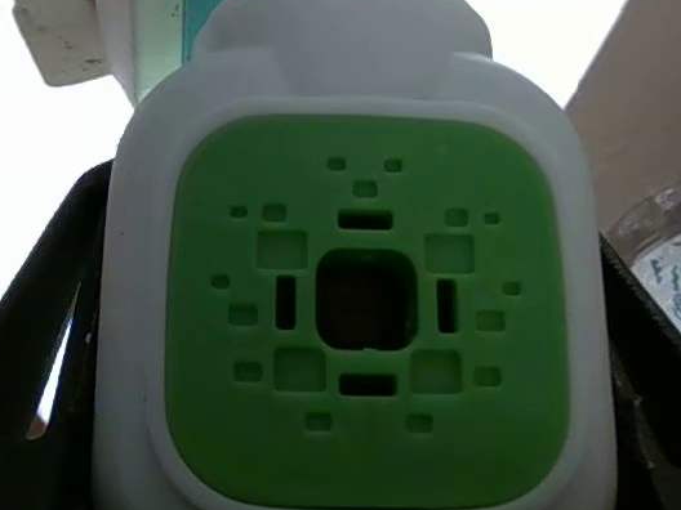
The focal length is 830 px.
<question>Compute the depth of point (670,473) in camera coordinates. Give it in inches. No need to be exact.</question>
<answer>about 3 inches</answer>
<question>Distance from point (19,146) to point (397,151)? Give it in inches. No need to be exact.</question>
<answer>about 5 inches</answer>
<question>If I'm looking through this camera, how far away is point (297,213)? Give it in inches. No need to be exact.</question>
<answer>about 3 inches</answer>
